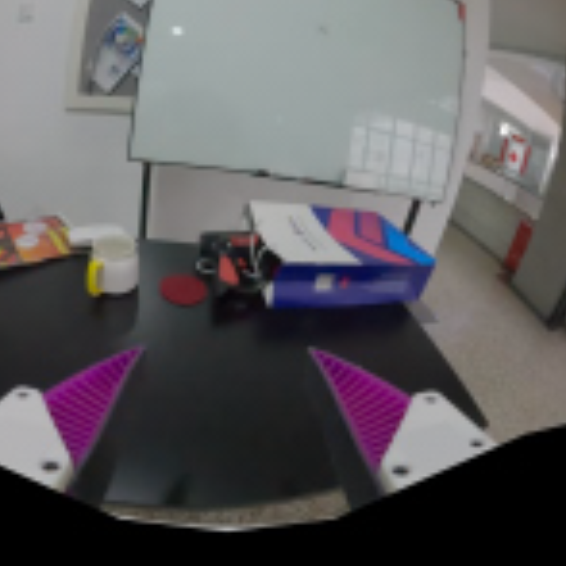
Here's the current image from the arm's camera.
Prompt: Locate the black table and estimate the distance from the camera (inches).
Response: x=229, y=356, 20.2 inches

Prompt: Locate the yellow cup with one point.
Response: x=113, y=263

